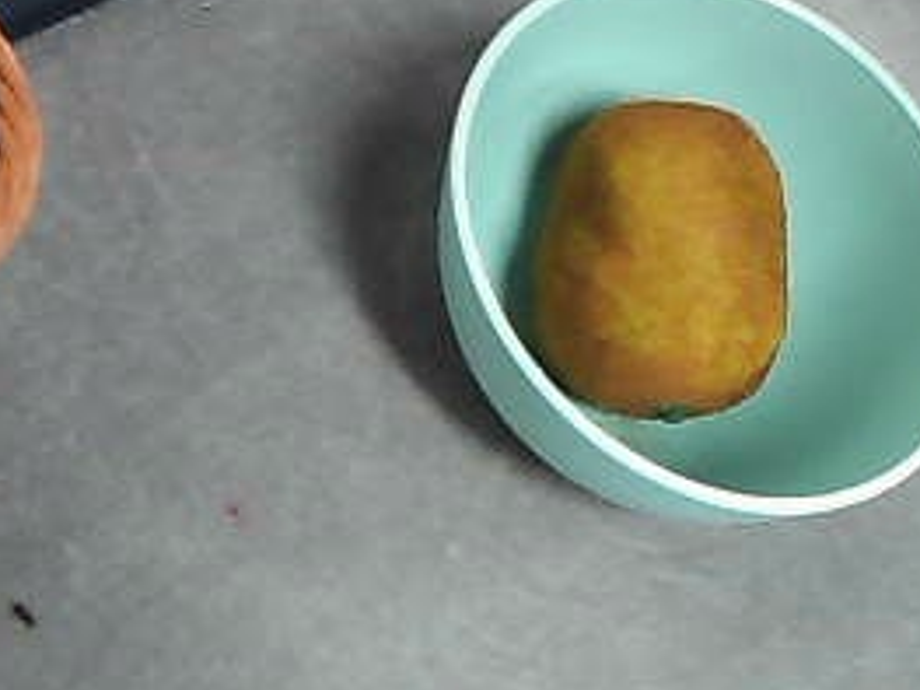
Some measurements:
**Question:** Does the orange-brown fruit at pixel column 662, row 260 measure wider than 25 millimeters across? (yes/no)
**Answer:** Yes.

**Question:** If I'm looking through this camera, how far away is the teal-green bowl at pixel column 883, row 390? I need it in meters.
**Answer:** About 0.343 meters.

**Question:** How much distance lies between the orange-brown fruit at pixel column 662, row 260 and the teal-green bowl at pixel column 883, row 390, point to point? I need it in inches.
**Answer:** About 2.3 inches.

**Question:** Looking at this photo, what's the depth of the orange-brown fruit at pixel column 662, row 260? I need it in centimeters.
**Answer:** About 32.2 centimeters.

